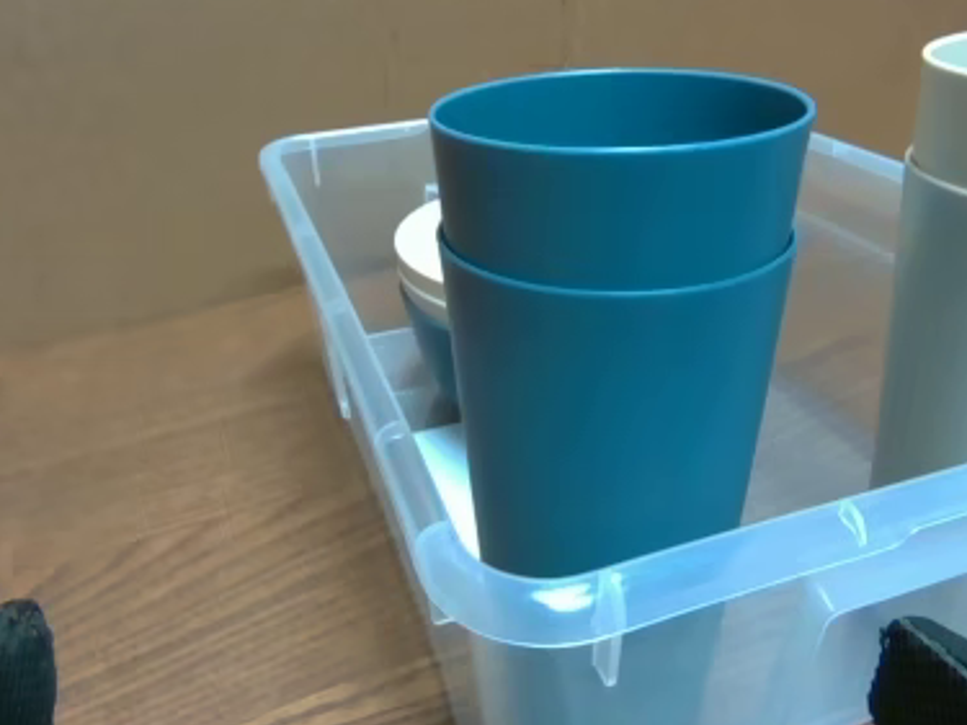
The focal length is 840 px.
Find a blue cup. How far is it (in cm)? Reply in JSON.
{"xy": [617, 168], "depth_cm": 15.8}
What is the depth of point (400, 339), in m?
0.514
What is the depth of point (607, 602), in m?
0.158
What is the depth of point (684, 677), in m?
0.193
